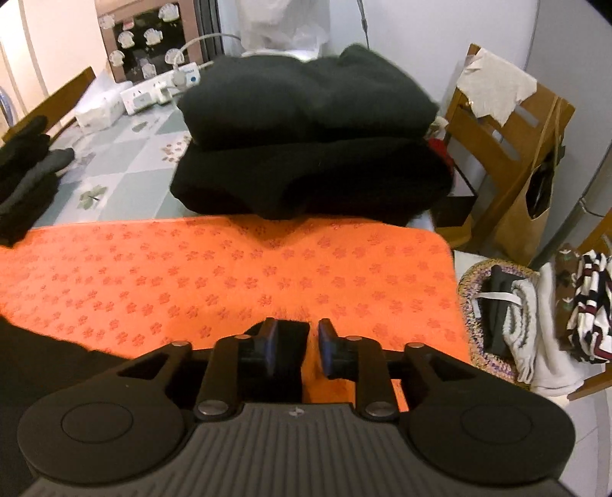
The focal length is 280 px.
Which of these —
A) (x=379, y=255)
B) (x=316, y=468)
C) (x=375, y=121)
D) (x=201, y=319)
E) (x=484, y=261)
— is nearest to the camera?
(x=316, y=468)

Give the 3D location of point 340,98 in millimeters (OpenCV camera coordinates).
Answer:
(32, -120, 191)

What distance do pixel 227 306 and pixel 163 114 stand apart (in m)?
0.463

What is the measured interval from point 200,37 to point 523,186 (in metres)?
0.847

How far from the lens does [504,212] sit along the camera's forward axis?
0.583 meters

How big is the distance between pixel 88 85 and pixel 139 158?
653 mm

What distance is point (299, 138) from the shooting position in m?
0.203

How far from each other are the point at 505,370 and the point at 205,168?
0.667 meters

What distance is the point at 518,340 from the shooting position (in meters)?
0.431

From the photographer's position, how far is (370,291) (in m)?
0.227

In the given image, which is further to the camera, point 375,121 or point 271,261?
point 271,261

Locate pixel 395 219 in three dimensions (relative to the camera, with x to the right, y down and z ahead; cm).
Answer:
(9.2, -3.5, 25.7)

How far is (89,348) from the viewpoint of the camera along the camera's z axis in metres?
0.199

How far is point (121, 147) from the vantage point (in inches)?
16.23

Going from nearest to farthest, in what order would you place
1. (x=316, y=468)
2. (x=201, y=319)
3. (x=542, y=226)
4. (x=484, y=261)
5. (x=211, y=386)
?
(x=316, y=468) < (x=211, y=386) < (x=201, y=319) < (x=542, y=226) < (x=484, y=261)

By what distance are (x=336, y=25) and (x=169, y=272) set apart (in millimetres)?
837

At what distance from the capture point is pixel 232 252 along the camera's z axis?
256mm

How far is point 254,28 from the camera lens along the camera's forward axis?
39.4 centimetres

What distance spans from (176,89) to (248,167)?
19.17 inches

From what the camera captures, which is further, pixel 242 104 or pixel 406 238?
pixel 406 238

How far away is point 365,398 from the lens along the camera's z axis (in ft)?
0.200

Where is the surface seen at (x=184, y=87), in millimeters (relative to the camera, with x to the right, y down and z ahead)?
(-260, -389, 532)
